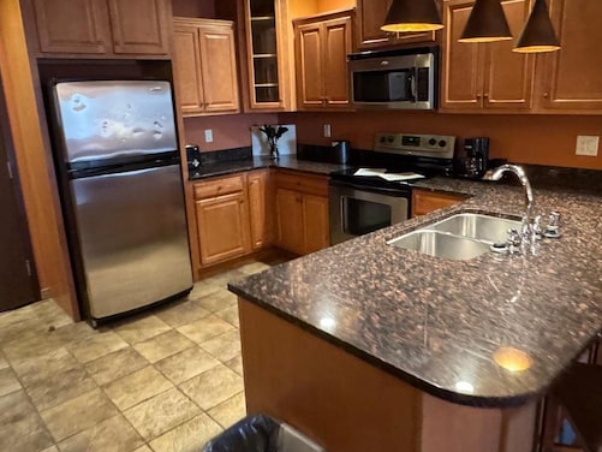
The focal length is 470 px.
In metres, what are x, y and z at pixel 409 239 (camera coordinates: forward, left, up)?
(2.12, -0.50, -0.06)

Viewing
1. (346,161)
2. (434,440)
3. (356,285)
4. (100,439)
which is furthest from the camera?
(346,161)

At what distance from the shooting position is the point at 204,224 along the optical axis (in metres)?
3.86

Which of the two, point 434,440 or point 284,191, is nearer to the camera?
point 434,440

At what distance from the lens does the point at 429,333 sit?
1251 mm

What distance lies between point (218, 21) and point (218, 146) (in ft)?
3.63

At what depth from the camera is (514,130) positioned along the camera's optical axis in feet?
10.2

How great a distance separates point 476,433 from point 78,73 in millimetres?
3429

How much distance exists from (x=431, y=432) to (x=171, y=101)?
289 cm

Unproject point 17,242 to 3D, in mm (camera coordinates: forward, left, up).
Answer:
(3569, 2116, -117)

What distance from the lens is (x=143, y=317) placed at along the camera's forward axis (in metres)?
3.46

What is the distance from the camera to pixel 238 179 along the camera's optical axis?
4.01m

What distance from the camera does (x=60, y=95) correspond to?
112 inches

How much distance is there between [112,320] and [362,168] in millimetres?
2184

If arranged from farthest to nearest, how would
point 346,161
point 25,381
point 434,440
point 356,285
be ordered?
1. point 346,161
2. point 25,381
3. point 356,285
4. point 434,440

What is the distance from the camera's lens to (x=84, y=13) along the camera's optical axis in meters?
2.99

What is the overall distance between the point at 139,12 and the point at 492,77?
242 cm

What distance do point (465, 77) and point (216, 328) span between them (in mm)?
2356

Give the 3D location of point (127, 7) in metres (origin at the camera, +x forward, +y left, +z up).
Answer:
(3.16, 1.18, 1.49)

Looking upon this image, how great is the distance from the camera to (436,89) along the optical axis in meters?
3.12

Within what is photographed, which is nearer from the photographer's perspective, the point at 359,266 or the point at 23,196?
the point at 359,266

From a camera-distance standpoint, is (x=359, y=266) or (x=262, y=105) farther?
(x=262, y=105)

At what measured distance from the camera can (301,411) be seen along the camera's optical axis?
5.02 ft
